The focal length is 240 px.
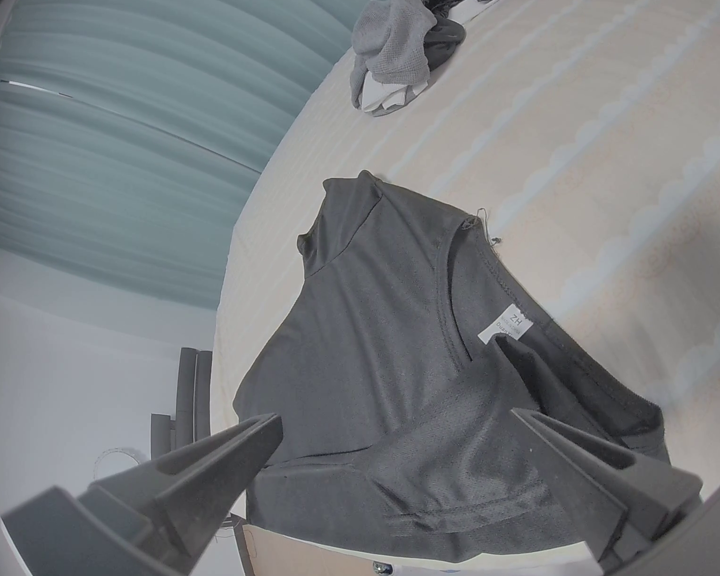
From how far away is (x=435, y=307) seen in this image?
18.2cm

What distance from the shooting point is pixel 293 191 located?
0.585 m

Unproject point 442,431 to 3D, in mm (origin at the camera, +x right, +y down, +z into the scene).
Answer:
(49, 88, 130)

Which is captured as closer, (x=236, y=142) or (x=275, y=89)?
(x=275, y=89)

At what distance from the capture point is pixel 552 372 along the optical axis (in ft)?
0.332

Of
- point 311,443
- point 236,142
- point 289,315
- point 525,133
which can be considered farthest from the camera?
point 236,142

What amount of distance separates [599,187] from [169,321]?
291.6 cm

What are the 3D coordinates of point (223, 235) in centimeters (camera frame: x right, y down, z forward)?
(-105.6, -40.3, 176.6)

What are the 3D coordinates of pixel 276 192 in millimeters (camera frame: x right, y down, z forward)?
(-270, -305, 747)

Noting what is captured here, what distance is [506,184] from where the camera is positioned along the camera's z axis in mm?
162

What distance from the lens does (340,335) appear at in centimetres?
27.0

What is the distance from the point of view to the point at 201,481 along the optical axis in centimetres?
4.7

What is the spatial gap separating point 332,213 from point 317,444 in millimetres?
309

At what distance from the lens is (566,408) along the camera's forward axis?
88 millimetres

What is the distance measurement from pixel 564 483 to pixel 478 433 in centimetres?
7.9

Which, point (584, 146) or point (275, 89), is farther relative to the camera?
point (275, 89)

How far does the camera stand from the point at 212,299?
2.340 meters

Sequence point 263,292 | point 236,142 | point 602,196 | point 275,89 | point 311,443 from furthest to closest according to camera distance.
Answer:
point 236,142, point 275,89, point 263,292, point 311,443, point 602,196

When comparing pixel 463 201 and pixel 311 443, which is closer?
pixel 463 201

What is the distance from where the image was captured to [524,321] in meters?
0.129

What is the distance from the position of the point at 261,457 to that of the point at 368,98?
0.429 meters

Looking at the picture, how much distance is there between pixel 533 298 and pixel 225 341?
0.908 meters

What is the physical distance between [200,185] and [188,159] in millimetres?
198
